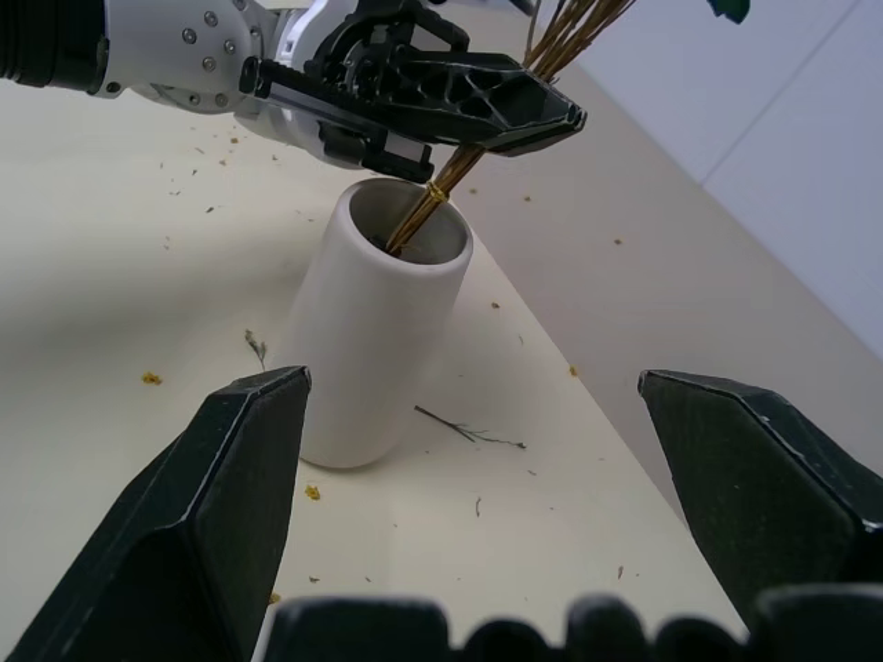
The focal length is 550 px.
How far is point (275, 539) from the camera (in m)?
0.081
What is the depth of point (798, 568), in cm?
6.5
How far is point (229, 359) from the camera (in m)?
0.313
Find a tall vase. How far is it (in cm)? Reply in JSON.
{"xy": [369, 316], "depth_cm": 21.8}
